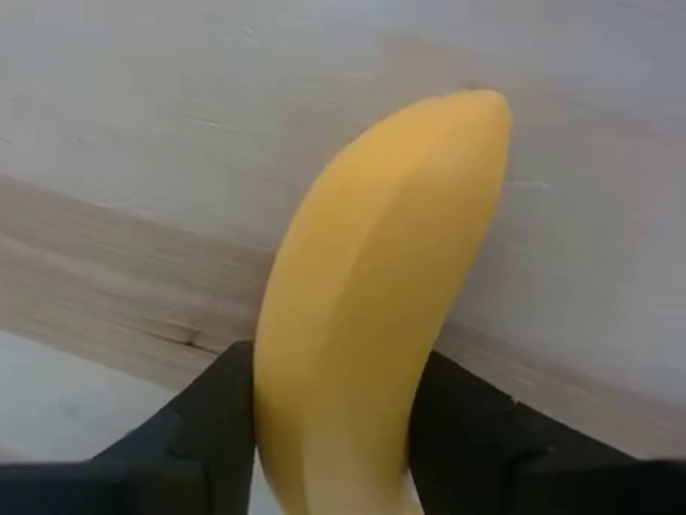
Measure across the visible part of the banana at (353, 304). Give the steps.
Real size ≈ 3.1 cm
Endpoints: (267, 283), (442, 326)
Apparent size = √((442 − 267)² + (326 − 283)²) = 180 px
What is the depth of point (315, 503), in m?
0.085
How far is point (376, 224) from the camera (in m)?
0.074
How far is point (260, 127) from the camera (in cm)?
10.0
